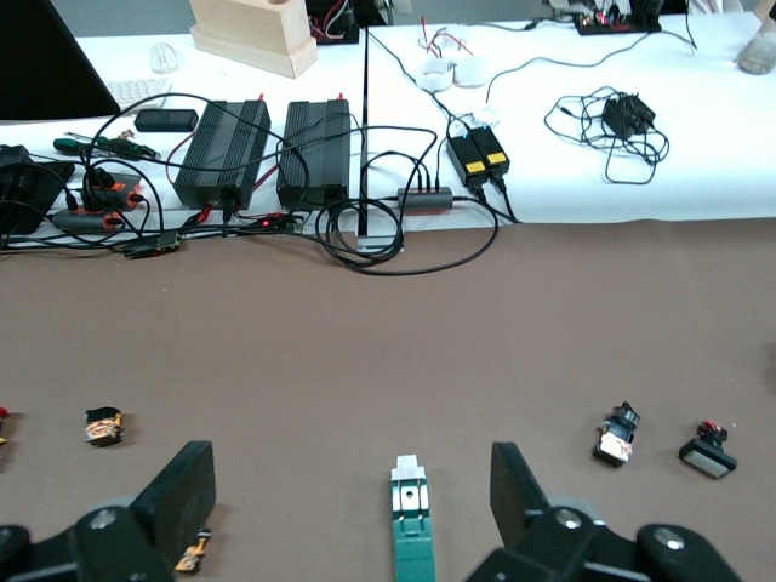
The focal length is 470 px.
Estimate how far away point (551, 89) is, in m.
1.017
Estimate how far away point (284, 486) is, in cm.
57.7
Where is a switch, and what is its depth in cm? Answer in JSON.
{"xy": [411, 523], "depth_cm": 51.8}
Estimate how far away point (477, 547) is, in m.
0.534
